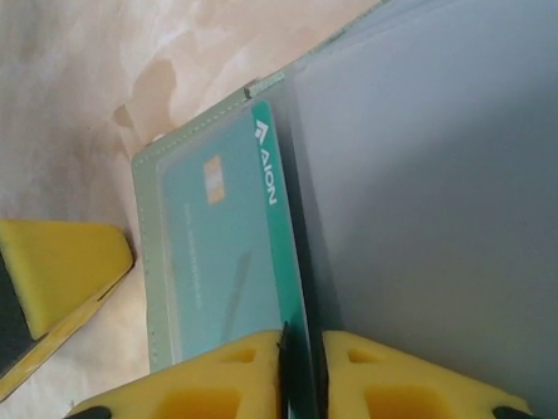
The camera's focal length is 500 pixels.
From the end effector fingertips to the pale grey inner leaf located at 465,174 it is 0.045 m.
